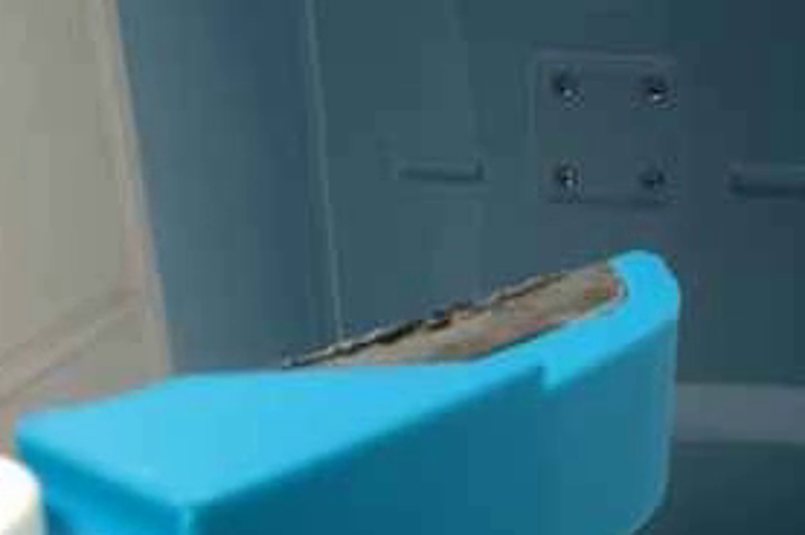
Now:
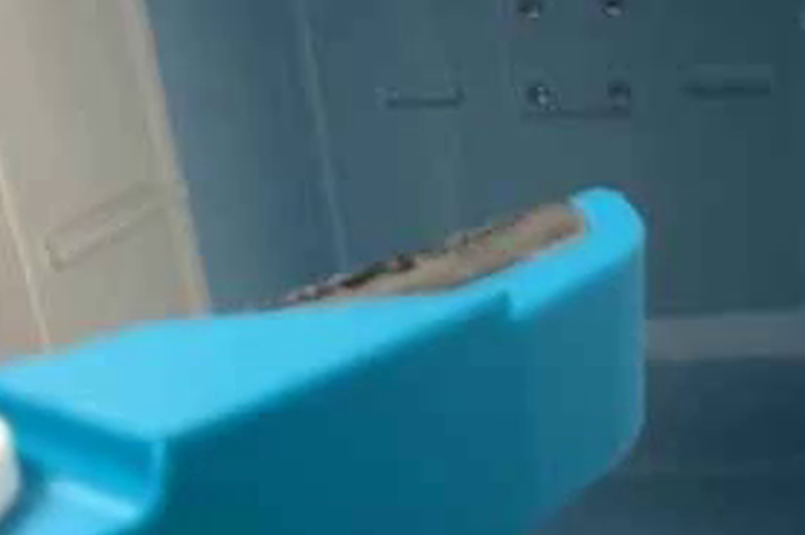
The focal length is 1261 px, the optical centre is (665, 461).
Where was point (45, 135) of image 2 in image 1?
out of view
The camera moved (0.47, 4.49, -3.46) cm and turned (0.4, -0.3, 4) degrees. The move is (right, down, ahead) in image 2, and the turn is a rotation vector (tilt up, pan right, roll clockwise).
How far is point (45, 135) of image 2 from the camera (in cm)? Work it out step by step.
Match in image 1: out of view, so can't triangulate
Estimated depth ≈ 29.6 cm
